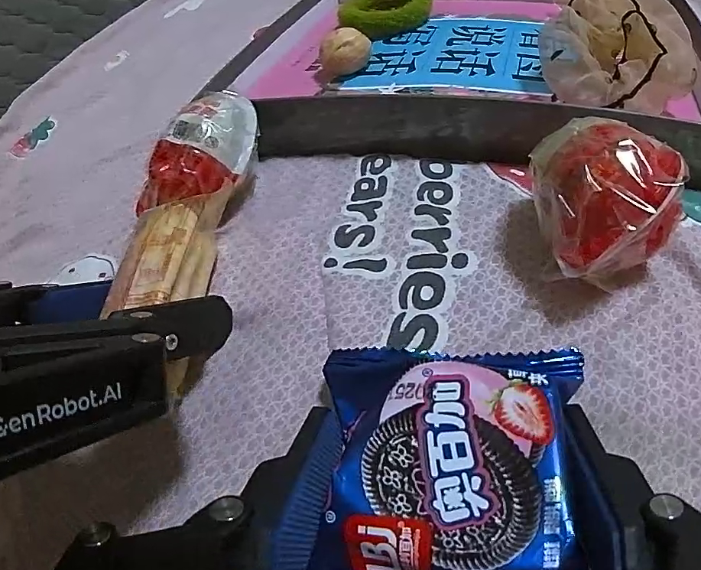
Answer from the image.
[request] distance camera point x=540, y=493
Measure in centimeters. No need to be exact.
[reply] about 8 cm
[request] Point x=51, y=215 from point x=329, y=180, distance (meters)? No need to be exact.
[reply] about 0.20 m
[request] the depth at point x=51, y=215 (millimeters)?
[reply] about 266 mm
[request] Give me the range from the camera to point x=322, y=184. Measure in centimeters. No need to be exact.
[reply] about 23 cm
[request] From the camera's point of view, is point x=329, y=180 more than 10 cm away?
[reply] yes
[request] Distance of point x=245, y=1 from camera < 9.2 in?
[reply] no
